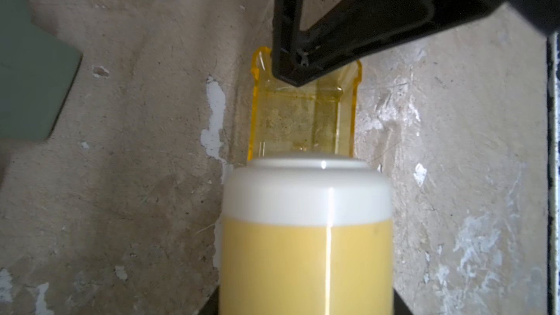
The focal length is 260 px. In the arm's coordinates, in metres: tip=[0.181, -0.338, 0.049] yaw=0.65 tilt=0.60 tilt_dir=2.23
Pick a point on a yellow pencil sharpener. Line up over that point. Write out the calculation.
Yellow pencil sharpener: at (305, 255)
Spot straight below the gripper: (308, 256)
Error right in the picture ≈ 0.000 m
Error up in the picture ≈ 0.020 m
Picture right, in the arm's axes = (cos(yaw), sin(yaw)) = (cos(0.65), sin(0.65)) = (0.796, 0.605)
Picture up, in the arm's axes = (-sin(yaw), cos(yaw)) = (-0.605, 0.796)
Move = error right · picture right + error up · picture up = 0.000 · (0.796, 0.605) + 0.020 · (-0.605, 0.796) = (-0.012, 0.016) m
Target = tip + move = (0.181, -0.338) + (-0.012, 0.016) = (0.169, -0.322) m
Length of the move = √((-0.012)² + 0.016²) = 0.02000 m
Lined up to begin with (within 0.02 m)? 0.02000 ≥ 0.02, so no
